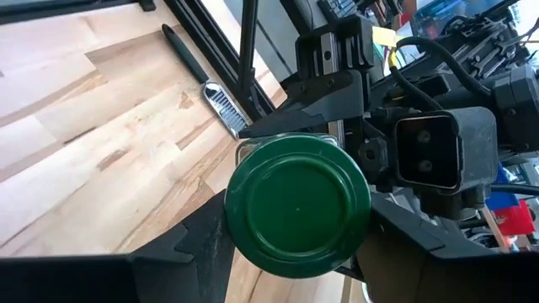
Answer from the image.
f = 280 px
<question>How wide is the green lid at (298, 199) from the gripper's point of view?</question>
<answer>Looks like 44mm.</answer>
